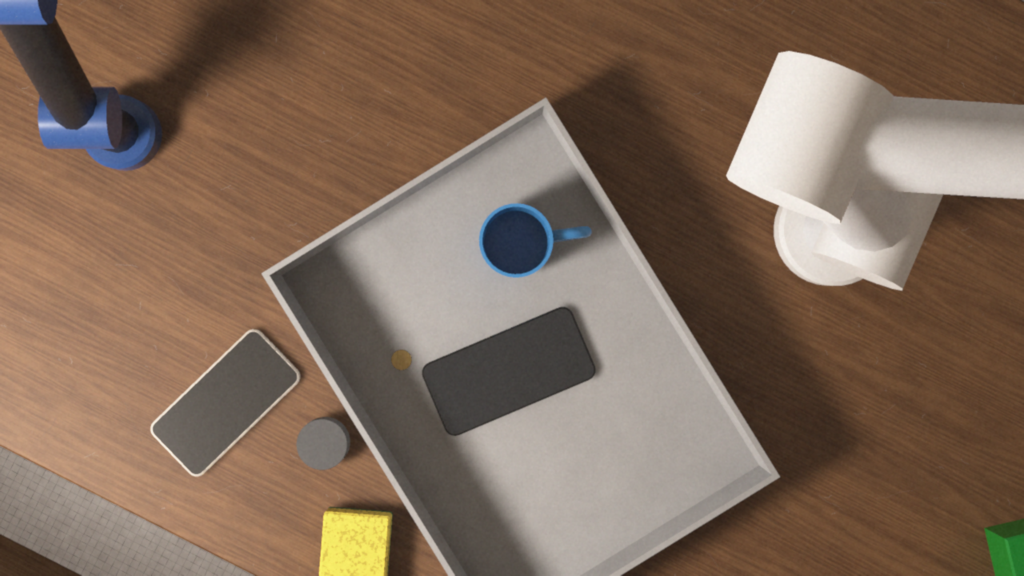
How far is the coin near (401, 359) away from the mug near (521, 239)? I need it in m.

I'd say 0.16 metres.

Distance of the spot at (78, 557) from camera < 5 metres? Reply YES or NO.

YES

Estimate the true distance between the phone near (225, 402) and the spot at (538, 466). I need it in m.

They're about 0.30 metres apart.

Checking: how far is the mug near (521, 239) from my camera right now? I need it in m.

About 1.43 metres from the camera.

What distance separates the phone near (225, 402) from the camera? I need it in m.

That's 1.43 metres.

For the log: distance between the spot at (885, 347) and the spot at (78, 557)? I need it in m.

Looks like 1.42 metres.

